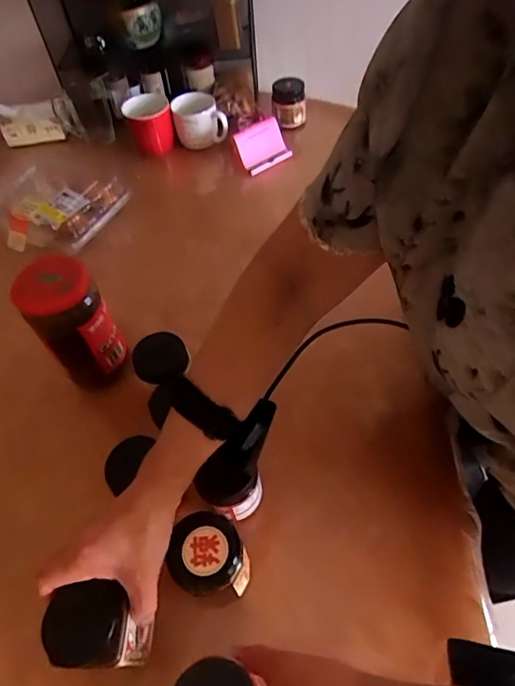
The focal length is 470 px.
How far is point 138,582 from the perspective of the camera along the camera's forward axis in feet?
1.218

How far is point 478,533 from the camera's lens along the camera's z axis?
0.500 m

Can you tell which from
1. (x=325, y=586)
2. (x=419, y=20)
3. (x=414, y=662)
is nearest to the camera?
(x=419, y=20)

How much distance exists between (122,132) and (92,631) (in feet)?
3.164

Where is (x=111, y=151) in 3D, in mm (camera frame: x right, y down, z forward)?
(-308, -404, 992)

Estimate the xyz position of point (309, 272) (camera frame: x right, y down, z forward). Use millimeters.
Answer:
(43, -58, 387)

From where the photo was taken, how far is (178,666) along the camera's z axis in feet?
1.480

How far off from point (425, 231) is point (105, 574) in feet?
1.138

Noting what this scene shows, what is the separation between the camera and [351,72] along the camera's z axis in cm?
103.3

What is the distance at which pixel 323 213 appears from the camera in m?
0.328

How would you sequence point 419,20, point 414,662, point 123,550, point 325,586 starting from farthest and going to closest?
1. point 325,586
2. point 414,662
3. point 123,550
4. point 419,20

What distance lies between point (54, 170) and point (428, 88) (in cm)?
86.0

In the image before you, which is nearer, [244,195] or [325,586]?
[325,586]

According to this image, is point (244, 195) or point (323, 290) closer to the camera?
point (323, 290)

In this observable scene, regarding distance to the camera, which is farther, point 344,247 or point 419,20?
point 344,247

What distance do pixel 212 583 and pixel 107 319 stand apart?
0.320 metres

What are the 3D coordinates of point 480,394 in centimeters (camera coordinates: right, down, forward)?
(13.9, 3.2, 29.2)

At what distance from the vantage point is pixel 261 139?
0.871m

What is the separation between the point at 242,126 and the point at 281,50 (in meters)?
0.178

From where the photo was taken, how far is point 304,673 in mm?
358

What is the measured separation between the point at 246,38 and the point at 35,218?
1.752 ft

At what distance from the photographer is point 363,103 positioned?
272 millimetres

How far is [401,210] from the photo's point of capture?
0.287m
